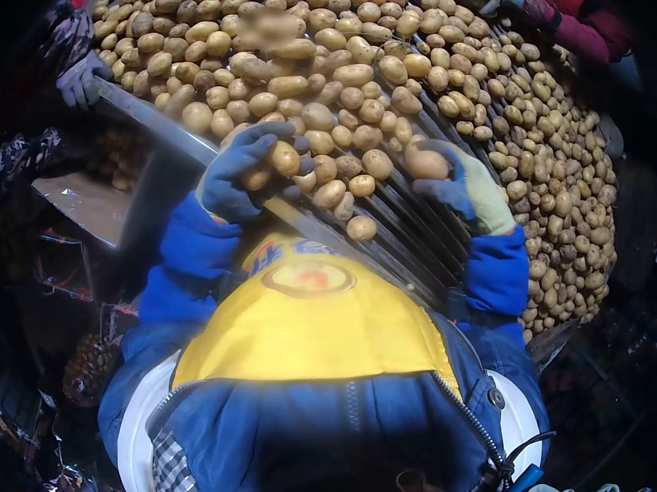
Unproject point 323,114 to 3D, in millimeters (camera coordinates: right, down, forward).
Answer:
(-8, -192, 333)

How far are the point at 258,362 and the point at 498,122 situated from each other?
22.64 inches

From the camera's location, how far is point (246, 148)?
247 millimetres

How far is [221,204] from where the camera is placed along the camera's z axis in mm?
268

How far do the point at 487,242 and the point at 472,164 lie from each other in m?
0.105

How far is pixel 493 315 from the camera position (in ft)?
1.000

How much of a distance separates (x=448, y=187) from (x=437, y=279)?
10.92 inches

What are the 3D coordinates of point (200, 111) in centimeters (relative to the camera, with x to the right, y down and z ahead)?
(-18.3, -19.9, 29.6)

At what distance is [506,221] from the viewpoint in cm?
27.1

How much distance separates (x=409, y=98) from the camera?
34.0cm

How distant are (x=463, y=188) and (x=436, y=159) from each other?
5.5cm

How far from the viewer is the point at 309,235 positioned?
44.0 centimetres

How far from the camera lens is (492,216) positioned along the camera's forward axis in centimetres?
27.5

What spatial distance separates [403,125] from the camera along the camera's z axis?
0.370m

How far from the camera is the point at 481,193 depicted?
27.9 centimetres

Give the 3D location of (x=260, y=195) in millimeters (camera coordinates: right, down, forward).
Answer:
(-85, -65, 308)

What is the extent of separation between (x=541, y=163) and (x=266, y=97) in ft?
1.905
